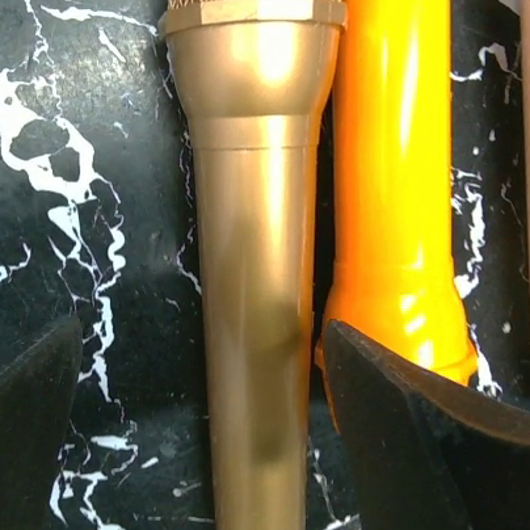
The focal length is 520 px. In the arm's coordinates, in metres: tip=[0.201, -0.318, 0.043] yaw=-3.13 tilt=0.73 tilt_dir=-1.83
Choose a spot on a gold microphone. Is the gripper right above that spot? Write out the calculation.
Gold microphone: pixel (251, 26)
Where the gripper would land: (183, 309)
Gap right in the picture: about 0.007 m
Gap up in the picture: about 0.079 m
Picture right, in the arm's axes = (cos(yaw), sin(yaw)) = (cos(-3.13), sin(-3.13)) = (-1.000, -0.012)
Picture up, in the arm's axes = (-sin(yaw), cos(yaw)) = (0.012, -1.000)
Move = gap right * picture right + gap up * picture up = 0.007 * (-1.000, -0.012) + 0.079 * (0.012, -1.000) = (-0.006, -0.079) m
Target = tip + move = (0.201, -0.318) + (-0.006, -0.079) = (0.195, -0.397) m
Distance to move = sqrt((-0.006)^2 + (-0.079)^2) = 0.079 m
Lined up (within 0.02 m)? 0.079 >= 0.02, so no
